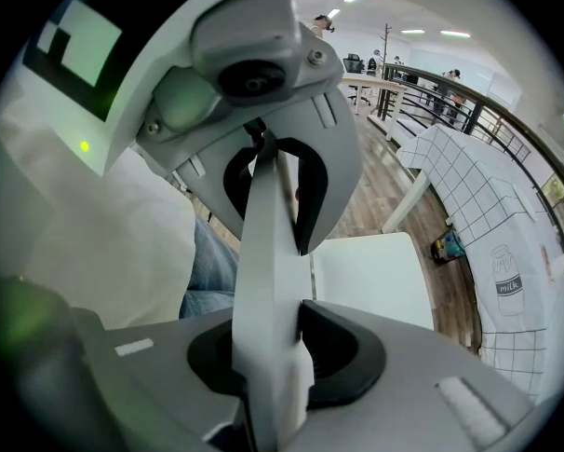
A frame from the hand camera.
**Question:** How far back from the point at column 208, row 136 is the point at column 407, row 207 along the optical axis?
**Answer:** 53.1 cm.

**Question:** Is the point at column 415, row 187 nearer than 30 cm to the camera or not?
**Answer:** Nope.

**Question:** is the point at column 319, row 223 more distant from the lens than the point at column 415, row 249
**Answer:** Nope.

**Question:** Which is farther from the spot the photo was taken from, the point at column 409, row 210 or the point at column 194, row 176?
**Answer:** The point at column 409, row 210.

